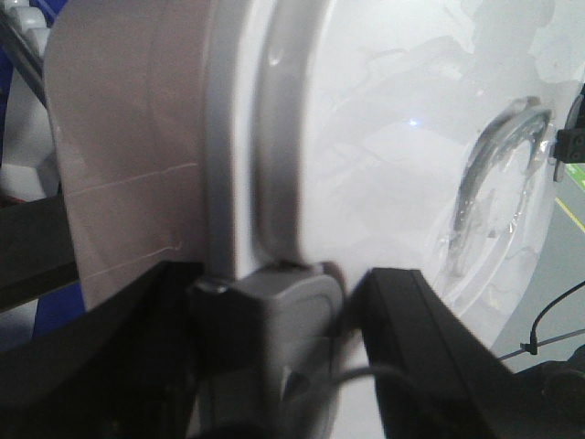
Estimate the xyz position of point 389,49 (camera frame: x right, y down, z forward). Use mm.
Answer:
(24, -34, 102)

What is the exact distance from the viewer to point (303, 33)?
0.083 metres

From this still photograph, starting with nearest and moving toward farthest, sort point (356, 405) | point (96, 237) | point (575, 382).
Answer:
1. point (96, 237)
2. point (356, 405)
3. point (575, 382)

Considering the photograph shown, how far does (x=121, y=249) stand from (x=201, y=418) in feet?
0.149

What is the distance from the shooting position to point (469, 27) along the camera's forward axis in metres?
0.126

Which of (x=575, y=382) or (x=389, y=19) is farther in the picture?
(x=575, y=382)

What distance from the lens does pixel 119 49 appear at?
0.099m

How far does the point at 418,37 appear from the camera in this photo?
0.355 feet

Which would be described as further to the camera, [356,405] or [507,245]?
[507,245]

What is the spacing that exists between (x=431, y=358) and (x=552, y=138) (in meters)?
0.203

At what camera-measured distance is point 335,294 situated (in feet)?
0.349

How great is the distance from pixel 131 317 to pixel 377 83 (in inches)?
2.82

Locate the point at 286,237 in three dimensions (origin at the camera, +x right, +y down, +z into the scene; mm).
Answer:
(1, 8, 97)

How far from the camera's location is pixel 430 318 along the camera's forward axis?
90mm

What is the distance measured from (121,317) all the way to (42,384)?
0.021 metres

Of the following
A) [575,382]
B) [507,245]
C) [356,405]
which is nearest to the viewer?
[356,405]

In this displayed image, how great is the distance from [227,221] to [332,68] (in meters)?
0.037

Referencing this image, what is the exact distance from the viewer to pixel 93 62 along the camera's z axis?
0.104 meters

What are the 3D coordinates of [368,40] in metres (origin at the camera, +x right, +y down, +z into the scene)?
(0.018, -0.033, 0.096)

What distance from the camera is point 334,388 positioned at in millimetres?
129

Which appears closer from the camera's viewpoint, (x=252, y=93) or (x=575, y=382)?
(x=252, y=93)

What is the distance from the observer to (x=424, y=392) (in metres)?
0.069
